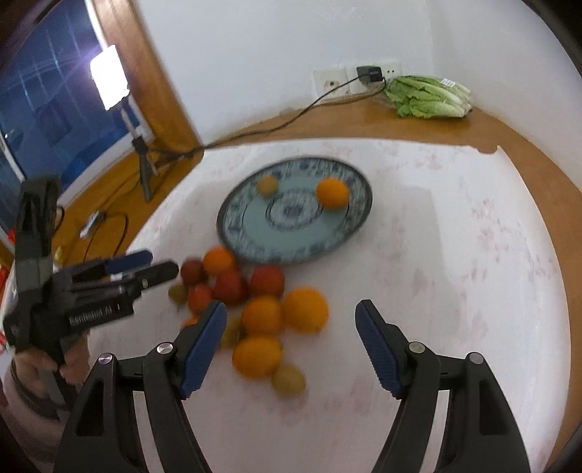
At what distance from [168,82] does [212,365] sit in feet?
1.865

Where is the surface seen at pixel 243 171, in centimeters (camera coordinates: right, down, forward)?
(-7.8, -11.9, 34.9)

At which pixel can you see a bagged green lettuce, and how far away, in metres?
[429, 96], 0.320 metres

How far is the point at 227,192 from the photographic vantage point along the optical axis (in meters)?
0.320

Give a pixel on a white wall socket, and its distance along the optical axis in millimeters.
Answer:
(331, 84), 464 millimeters

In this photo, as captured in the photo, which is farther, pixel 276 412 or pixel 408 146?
pixel 408 146

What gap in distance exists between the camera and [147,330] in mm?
203

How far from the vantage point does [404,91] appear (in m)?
0.355

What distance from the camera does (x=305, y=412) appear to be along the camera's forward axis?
0.129 m

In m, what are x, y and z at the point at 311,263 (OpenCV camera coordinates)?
(0.019, 0.018, 0.208)

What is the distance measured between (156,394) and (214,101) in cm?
58.0

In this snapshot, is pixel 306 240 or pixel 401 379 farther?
pixel 306 240

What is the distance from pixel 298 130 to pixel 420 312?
39.8 centimetres

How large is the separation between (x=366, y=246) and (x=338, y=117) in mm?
345

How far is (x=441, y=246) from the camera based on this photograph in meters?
0.177

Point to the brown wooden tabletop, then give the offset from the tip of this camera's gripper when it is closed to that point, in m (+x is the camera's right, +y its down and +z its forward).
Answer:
(327,124), offset (0.074, -0.279, 0.274)

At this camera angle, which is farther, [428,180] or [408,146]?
[408,146]

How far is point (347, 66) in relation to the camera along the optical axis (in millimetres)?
430

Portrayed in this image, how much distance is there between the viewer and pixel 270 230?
0.793ft

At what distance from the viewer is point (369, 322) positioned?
90mm
